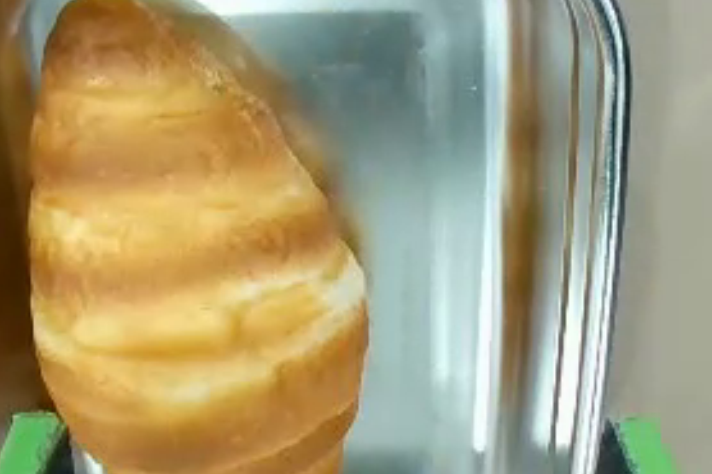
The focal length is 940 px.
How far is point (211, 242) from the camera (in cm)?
16.9
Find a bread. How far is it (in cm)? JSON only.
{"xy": [190, 285], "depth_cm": 16.7}
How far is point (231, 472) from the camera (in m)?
0.181
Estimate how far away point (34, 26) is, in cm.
19.1
